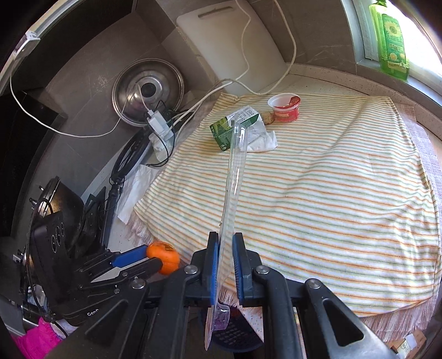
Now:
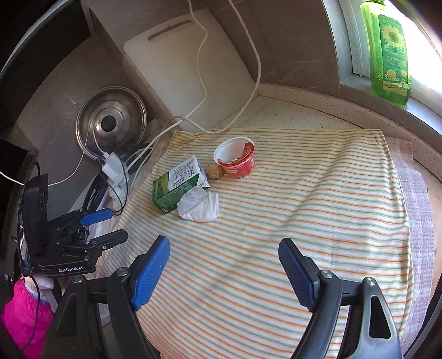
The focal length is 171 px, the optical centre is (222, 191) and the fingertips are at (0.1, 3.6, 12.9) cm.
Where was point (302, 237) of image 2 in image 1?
[347, 152]
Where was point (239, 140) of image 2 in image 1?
[286, 95]
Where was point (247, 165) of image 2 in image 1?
[295, 111]
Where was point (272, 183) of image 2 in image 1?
[315, 124]
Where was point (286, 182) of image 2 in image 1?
[326, 124]
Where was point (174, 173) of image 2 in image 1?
[232, 117]
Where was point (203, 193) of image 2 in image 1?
[263, 129]
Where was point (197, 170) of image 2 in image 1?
[256, 112]
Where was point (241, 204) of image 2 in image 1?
[294, 138]
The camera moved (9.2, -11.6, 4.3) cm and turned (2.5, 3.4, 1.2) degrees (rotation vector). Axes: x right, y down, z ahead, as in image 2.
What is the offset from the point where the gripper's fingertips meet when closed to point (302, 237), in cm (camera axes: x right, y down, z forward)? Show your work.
Same point in image 1: (347, 152)
Lens distortion: too large to triangulate
Estimated depth ≈ 19.2 cm
Right of the camera ≈ 9.9 cm
Down from the camera ≈ 5.8 cm
From the fingertips = (right, down, depth) - fingertips = (9.9, 5.8, 19.2) - (0.1, 3.6, 12.9) = (9.8, 2.2, 6.3) cm
Would the fingertips close on that exact spot? no
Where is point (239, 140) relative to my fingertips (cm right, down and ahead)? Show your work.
Same point in image 1: (286, 95)
Lens distortion: too large to triangulate
Estimated depth ≈ 30.6 cm
Right of the camera ≈ 3.2 cm
Down from the camera ≈ -9.4 cm
From the fingertips = (right, down, depth) - fingertips = (3.2, -9.4, 30.6) - (0.1, 3.6, 12.9) = (3.1, -13.0, 17.7) cm
Would the fingertips close on that exact spot? no
